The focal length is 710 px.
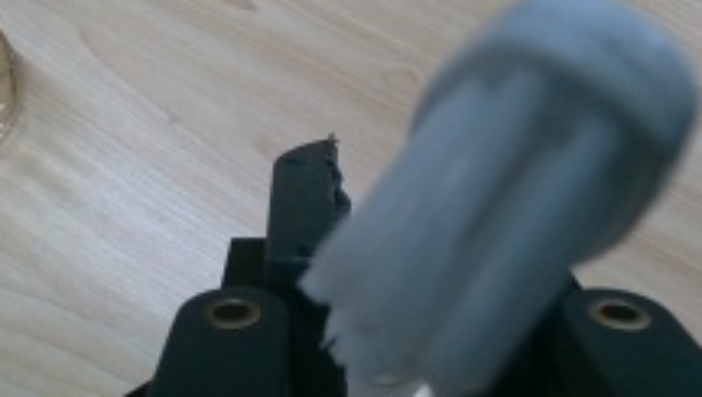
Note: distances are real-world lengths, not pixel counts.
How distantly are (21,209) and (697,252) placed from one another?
0.271 meters

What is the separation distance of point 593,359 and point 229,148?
232 mm

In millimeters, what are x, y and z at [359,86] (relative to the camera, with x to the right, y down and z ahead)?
(3, -48, 300)

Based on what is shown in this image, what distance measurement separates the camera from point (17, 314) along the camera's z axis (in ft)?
0.839

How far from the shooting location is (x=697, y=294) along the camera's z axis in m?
0.291

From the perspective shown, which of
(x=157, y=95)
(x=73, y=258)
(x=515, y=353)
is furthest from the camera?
(x=157, y=95)

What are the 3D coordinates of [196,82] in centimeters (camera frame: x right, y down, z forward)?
(-6.5, -4.9, 29.2)

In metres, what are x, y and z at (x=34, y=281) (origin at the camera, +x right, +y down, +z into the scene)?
(-0.119, 0.031, 0.260)

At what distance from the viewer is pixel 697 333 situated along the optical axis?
286 millimetres

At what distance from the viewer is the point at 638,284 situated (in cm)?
28.9

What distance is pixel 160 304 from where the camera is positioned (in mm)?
263

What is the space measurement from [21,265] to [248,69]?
119mm

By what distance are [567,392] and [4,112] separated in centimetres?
25.4

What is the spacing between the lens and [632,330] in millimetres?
73

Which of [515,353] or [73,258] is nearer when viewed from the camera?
[515,353]

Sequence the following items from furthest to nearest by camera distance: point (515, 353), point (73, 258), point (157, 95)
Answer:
point (157, 95)
point (73, 258)
point (515, 353)

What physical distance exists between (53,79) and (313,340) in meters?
0.242

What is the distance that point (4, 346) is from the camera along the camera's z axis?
0.252m

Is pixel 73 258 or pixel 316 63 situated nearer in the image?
pixel 73 258

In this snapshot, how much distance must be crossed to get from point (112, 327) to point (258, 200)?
0.073 meters

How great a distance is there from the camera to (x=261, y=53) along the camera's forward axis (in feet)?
0.982

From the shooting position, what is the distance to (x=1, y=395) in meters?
0.247
